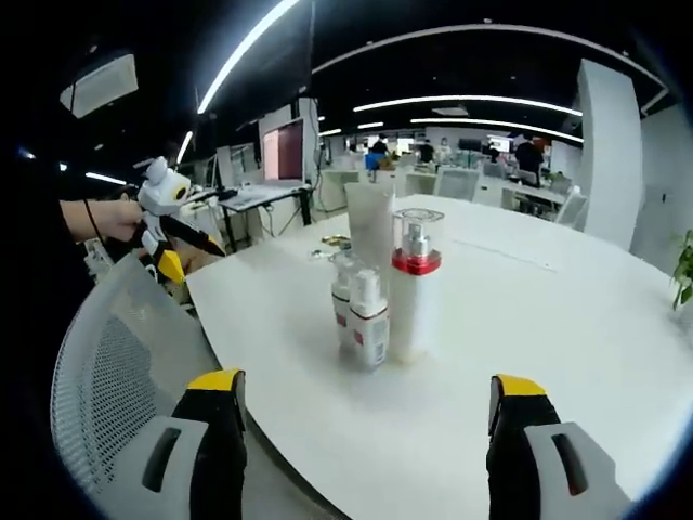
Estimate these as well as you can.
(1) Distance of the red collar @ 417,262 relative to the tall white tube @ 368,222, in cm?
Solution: That's roughly 6.6 cm.
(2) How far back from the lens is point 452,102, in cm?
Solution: It's roughly 364.4 cm from the lens.
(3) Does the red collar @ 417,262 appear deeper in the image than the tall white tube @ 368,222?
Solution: No.
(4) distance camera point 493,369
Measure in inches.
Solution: I'd say 8.6 in.
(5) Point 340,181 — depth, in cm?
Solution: Somewhere near 333.8 cm.
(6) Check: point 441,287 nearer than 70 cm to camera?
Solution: Yes.
